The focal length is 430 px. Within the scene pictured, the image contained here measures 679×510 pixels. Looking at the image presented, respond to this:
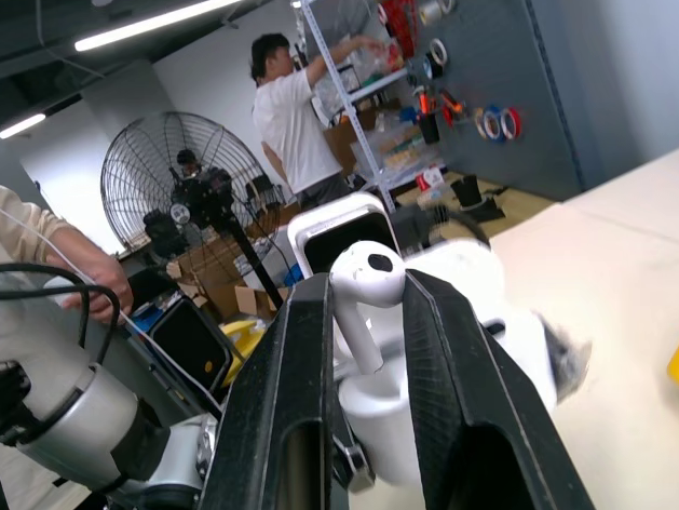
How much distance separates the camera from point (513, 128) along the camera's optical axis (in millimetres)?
1210

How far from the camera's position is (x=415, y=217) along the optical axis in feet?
0.67

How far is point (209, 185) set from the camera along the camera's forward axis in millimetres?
1252

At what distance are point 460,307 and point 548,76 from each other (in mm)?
1094

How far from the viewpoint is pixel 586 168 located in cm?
101.6

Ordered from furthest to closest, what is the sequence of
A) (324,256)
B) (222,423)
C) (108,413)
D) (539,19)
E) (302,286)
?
(539,19)
(108,413)
(324,256)
(302,286)
(222,423)

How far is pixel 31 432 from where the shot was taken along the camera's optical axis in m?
0.24

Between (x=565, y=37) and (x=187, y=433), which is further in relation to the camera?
(x=565, y=37)

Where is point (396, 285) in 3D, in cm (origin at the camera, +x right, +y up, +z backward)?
(1.3, -0.7, -9.7)

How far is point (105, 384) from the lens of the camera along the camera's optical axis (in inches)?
10.94

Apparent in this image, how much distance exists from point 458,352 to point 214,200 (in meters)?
1.27

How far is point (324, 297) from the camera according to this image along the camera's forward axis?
80 mm

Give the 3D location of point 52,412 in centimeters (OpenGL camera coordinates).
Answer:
(-16.7, -9.2, -24.3)

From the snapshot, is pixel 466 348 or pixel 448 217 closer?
pixel 466 348

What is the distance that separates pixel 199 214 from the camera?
125.4 cm

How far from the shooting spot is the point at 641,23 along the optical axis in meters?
0.87

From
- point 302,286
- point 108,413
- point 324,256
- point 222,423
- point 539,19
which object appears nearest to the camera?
point 222,423

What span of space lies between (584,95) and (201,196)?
1.03 metres

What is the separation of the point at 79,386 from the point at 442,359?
0.886ft

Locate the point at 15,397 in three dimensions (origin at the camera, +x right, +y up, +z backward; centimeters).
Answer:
(-17.6, -7.7, -22.7)

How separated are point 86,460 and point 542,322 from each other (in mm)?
273

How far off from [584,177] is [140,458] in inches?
42.45

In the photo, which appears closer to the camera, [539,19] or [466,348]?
[466,348]
